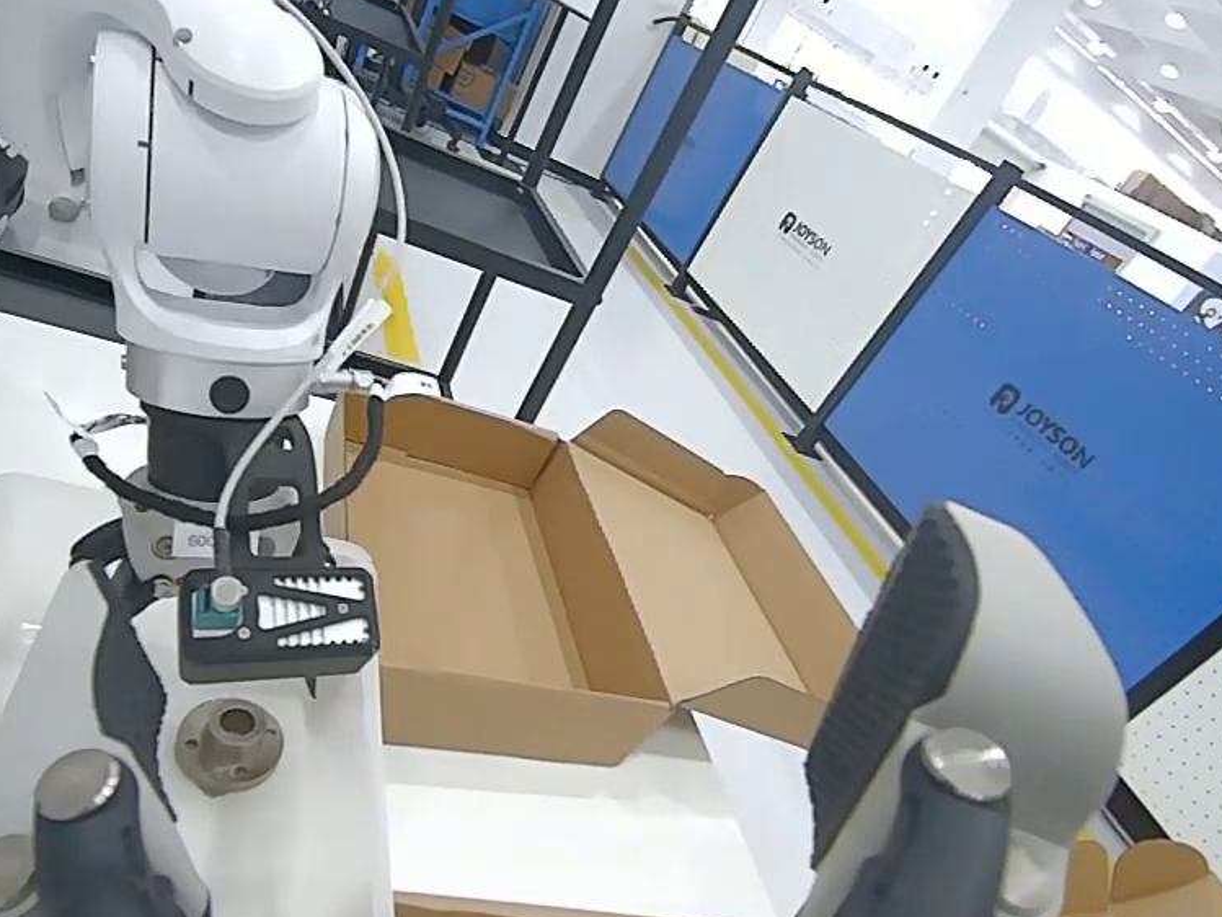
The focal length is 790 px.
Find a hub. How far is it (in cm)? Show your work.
Pixel: (225, 744)
Edges: (192, 709), (264, 781)
Apparent span = √((264 − 192)² + (781 − 709)²) = 102 px
Actual span ≈ 5.1 cm
Depth = focal length × actual span ÷ apparent span = 790 × 5.1 ÷ 102 = 39.5 cm
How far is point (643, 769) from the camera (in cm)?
50.7
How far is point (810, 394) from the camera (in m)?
2.70
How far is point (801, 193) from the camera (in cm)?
276.0
